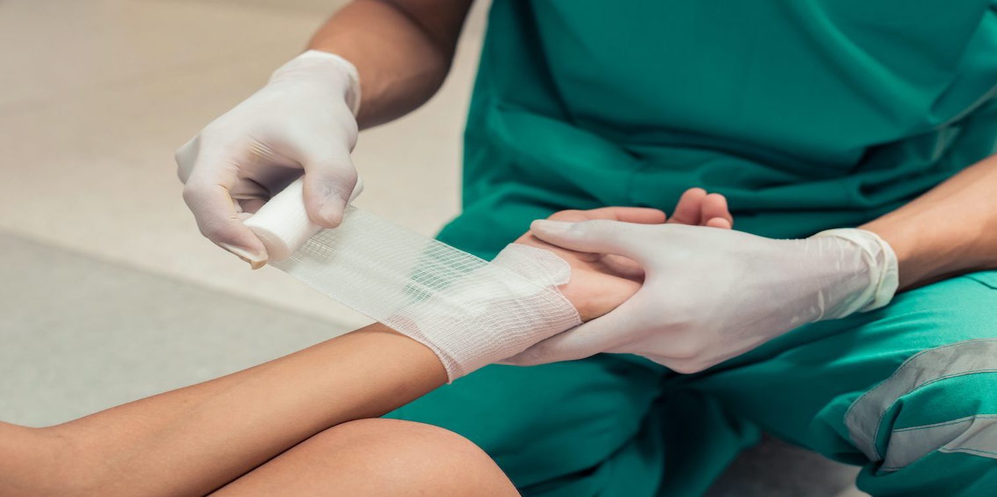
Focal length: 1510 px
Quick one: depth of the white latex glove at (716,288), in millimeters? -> Its depth is about 819 millimeters.
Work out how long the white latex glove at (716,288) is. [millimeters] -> About 220 millimeters, I think.
